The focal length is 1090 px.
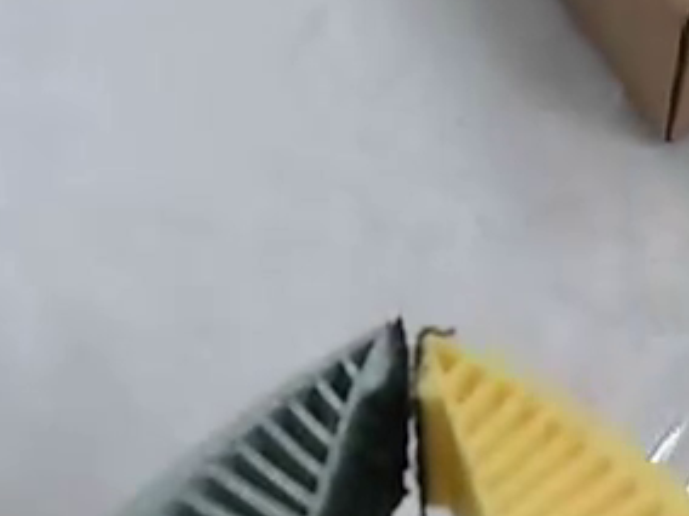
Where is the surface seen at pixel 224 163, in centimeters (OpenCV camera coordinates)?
(-2.9, -2.3, 26.9)

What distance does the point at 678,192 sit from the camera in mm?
243

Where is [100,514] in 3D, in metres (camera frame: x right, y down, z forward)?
(-0.049, 0.052, 0.241)

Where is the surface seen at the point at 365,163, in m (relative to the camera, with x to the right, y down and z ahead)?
(0.005, -0.022, 0.261)

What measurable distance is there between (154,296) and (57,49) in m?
0.079

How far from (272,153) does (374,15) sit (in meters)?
0.046

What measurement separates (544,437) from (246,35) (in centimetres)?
19.6

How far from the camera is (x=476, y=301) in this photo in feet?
0.792

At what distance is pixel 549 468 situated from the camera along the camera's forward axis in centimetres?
10.5

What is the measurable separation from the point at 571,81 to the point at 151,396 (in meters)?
0.120

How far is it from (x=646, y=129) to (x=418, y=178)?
0.181 ft

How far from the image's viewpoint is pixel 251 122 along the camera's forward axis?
27.2 centimetres

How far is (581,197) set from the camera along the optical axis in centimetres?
24.7

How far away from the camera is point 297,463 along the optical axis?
0.343 ft

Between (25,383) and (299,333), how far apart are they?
6.1cm

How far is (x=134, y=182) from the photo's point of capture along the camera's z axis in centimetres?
27.2

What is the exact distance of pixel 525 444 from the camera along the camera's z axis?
4.26 inches

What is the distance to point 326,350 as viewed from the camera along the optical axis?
0.244 m
